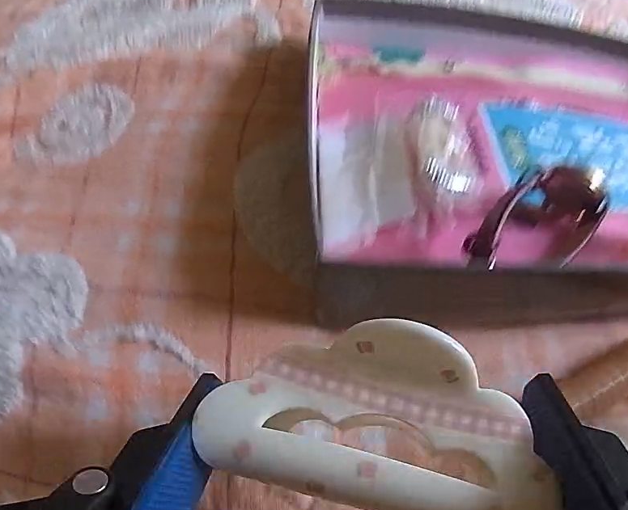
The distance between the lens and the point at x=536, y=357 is eighteen centimetres.
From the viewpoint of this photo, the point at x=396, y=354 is ten centimetres away.
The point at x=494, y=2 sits forty-one centimetres from the camera.
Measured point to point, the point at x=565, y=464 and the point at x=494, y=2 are forty-five centimetres apart.
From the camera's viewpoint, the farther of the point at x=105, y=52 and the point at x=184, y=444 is the point at x=105, y=52.
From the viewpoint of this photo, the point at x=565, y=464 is eight centimetres away.
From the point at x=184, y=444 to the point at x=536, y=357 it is fourteen centimetres.
